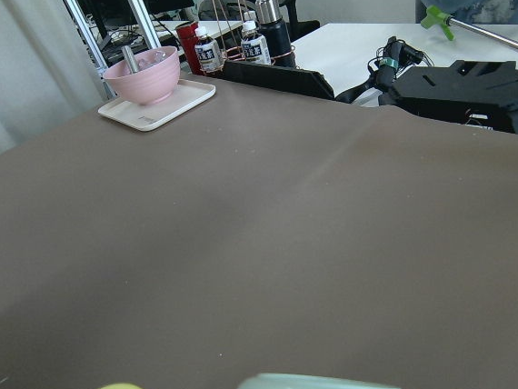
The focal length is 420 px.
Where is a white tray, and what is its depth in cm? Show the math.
Pixel: (143, 117)
Edge pixels: (115, 119), (215, 90)
Span in pixels = sqrt((215 - 115)**2 + (119 - 90)**2) = 104 px
Physical span ~ 25.9 cm
Distance = focal length * physical span / span in pixels = 420 * 25.9 / 104 = 104.6 cm
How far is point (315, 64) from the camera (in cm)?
128.3
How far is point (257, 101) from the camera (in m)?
0.915
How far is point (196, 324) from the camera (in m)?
0.455
